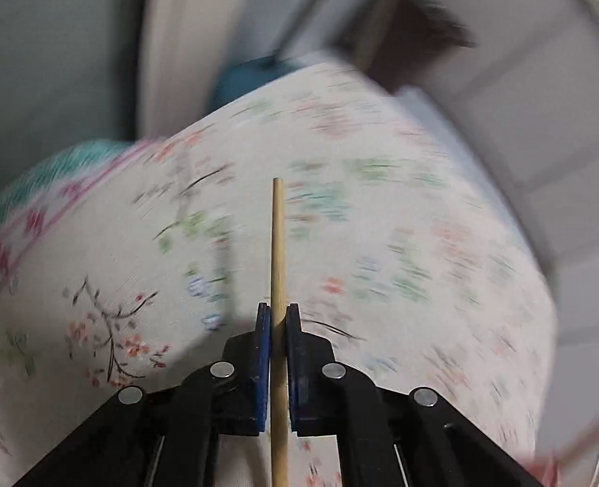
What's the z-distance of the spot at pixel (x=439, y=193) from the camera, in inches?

The depth is 10.4 inches.

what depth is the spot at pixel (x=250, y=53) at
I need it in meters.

About 0.441 meters.

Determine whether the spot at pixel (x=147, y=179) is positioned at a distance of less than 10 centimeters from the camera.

No.

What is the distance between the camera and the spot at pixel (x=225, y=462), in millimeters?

It's about 129 millimeters away.

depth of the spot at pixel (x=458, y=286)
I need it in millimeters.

Roughly 243 millimeters.

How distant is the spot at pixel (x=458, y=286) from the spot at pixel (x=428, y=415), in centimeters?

That's roughly 22.1 centimeters.

